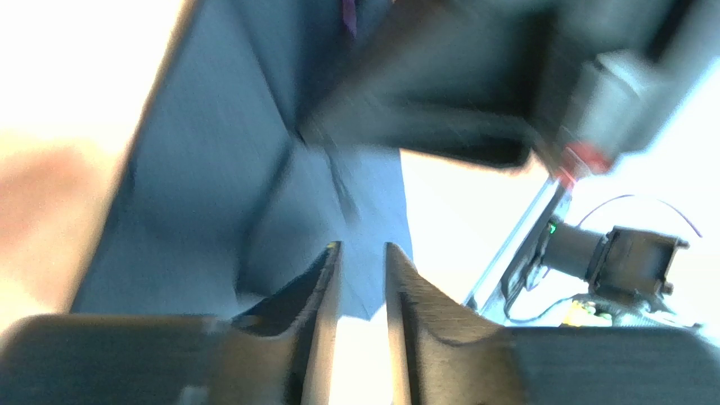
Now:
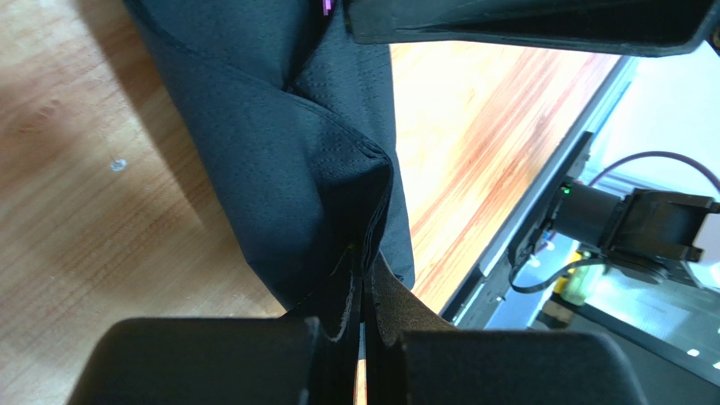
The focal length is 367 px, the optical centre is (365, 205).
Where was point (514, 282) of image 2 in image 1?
[509, 315]
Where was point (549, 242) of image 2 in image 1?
[541, 278]
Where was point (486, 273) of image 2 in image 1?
[481, 304]
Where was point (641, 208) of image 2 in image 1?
[620, 245]
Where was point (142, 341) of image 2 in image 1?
on the gripper
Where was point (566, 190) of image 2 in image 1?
[552, 227]
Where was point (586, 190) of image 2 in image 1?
[571, 229]
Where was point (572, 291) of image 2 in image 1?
hidden
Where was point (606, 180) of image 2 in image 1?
[590, 220]
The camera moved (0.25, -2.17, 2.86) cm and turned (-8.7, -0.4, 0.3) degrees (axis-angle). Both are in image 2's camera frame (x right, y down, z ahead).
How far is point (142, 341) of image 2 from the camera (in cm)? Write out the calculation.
In image 1: it moves with the camera, so can't triangulate
Estimated depth ~ 3.2 cm
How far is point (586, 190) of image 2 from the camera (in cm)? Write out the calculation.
In image 1: (571, 229)
Lens distortion: small
Corrected for the turn = (571, 229) rotated by (8.7, 0.4, -0.3) degrees = (575, 172)
Parallax in y = 172 - 190 = -18 px
Pixels from centre = 172 - 205 = -33 px
Depth = (focal length * move down - pixels from centre * move ahead) / parallax = (367 * (-2.17) - (-33) * 2.86) / (-18) = (-796.39 - (-94.38)) / (-18) = -702.01 / (-18) = 39.0 cm
